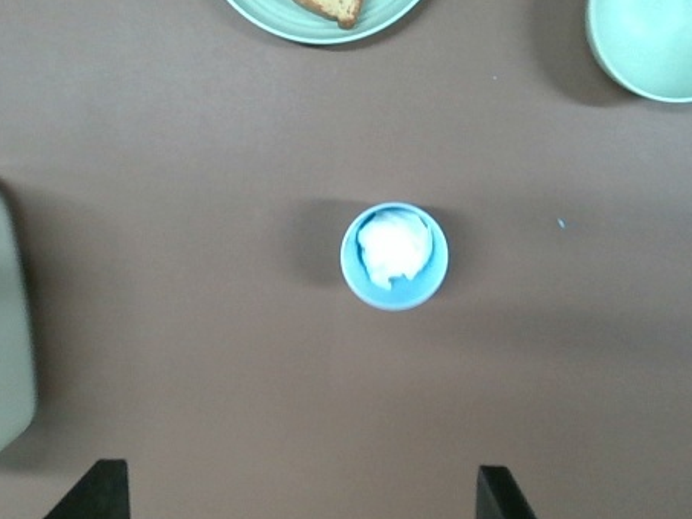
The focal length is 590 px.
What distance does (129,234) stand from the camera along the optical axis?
1.694 feet

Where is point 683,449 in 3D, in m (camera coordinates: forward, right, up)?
(0.537, 0.309, -0.174)

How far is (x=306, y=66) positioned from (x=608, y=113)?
248 millimetres

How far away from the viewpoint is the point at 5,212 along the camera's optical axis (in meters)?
0.50

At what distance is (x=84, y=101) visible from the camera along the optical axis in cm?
49.5

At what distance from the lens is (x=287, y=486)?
559mm

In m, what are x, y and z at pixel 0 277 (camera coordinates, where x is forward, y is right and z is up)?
(0.482, -0.285, -0.015)

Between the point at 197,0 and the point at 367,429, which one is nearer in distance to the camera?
the point at 197,0

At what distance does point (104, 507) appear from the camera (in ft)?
0.45

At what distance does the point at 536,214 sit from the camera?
50.0 cm

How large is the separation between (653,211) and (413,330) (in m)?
0.22

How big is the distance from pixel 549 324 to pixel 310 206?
232mm

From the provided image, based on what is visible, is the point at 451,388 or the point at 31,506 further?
the point at 31,506

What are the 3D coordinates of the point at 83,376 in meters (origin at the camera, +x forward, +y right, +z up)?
(0.545, -0.245, -0.109)

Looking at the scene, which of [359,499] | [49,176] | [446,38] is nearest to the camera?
[446,38]

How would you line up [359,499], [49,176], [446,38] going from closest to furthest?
[446,38]
[49,176]
[359,499]

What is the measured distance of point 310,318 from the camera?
1.725 feet

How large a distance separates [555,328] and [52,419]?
1.553ft

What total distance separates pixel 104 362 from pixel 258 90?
284mm

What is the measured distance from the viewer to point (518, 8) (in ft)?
1.54

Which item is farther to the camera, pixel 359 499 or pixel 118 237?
pixel 359 499

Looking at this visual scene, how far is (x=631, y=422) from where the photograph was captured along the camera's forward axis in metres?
0.53

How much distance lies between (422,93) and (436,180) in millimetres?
71
